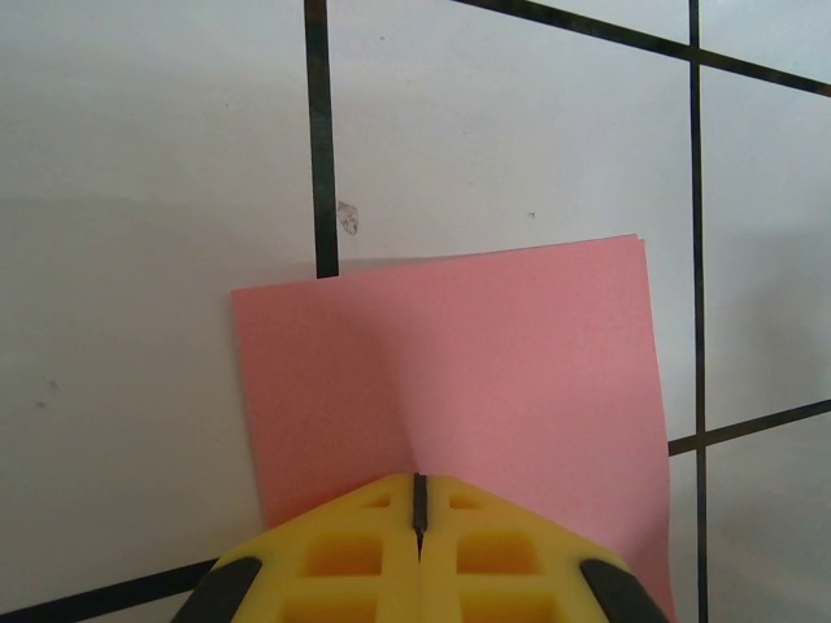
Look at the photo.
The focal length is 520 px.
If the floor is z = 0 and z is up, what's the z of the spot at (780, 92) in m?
0.000
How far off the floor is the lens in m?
0.085
